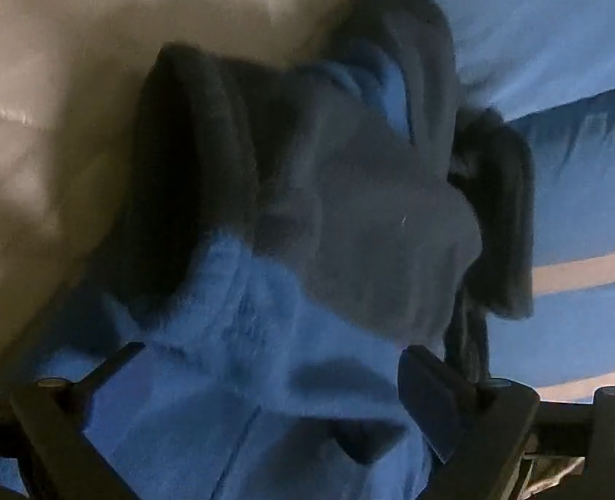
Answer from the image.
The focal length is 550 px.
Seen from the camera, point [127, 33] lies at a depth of 7.2in.
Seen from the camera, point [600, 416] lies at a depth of 3.3in.
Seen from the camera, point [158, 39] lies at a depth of 7.9in.
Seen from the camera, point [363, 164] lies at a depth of 9.0in.
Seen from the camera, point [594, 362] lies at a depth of 25.4in.
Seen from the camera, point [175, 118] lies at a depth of 6.8in.
